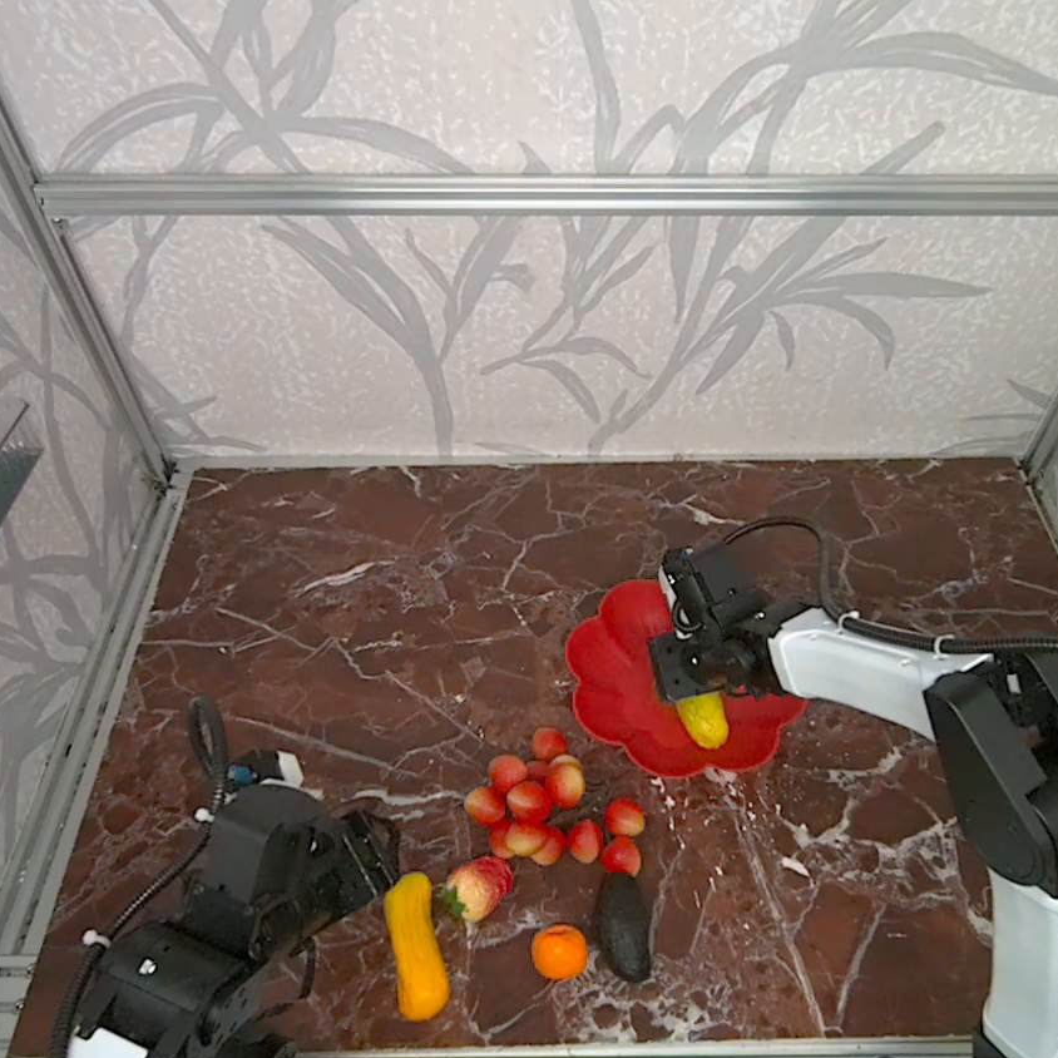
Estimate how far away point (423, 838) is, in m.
0.913
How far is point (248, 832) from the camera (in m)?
0.584
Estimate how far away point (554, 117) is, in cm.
92.7
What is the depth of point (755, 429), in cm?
125.0
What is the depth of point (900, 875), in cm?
89.2
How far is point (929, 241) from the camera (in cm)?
104.3
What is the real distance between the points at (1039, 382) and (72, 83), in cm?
115.7
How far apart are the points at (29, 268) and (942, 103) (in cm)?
96.1
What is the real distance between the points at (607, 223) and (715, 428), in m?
0.338
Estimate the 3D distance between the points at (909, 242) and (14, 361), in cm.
98.1
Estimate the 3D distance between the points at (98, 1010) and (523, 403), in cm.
84.5
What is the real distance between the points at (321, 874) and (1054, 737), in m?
0.514
